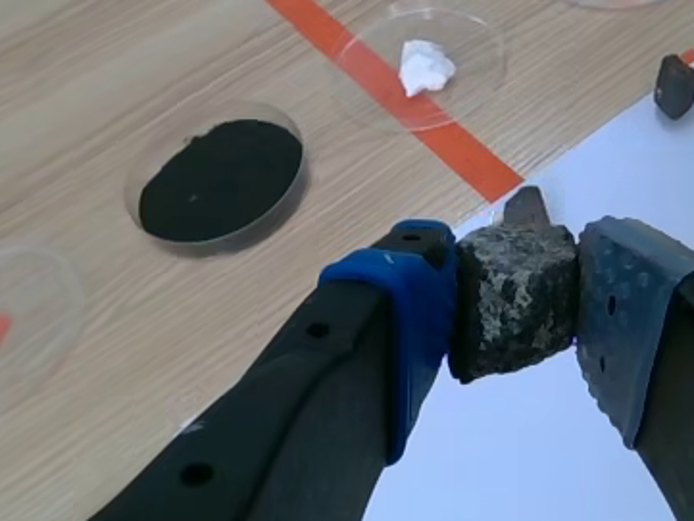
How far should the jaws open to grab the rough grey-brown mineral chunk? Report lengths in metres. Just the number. 0.023
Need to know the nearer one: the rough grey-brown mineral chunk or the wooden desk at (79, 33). rough grey-brown mineral chunk
